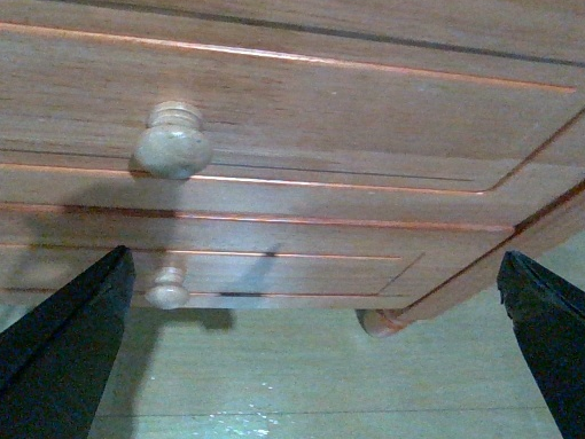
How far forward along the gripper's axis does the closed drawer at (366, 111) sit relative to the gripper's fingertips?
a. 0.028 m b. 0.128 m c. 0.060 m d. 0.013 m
c.
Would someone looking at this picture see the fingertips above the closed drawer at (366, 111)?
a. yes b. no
b.
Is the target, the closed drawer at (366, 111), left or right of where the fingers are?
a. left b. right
b.
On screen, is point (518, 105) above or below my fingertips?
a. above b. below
a.
